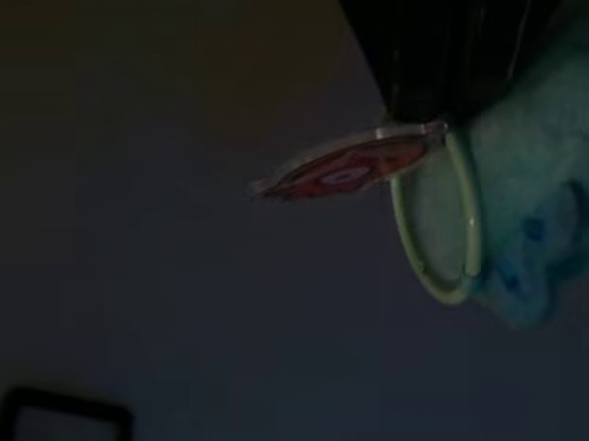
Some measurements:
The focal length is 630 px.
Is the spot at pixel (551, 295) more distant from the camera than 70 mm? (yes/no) yes
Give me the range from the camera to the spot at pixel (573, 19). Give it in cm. 8.7
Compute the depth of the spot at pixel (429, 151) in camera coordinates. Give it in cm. 10.9
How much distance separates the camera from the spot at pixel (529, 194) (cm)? 9.6
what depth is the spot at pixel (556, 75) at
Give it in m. 0.087
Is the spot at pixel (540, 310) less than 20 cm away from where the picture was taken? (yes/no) yes
